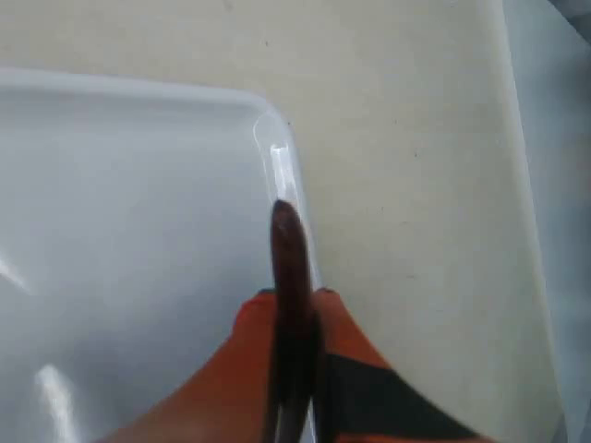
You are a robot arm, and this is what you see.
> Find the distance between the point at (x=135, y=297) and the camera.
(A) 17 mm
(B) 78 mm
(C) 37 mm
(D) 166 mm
D
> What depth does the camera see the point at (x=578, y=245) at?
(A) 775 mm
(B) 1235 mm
A
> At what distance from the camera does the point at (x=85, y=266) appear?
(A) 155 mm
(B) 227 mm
A
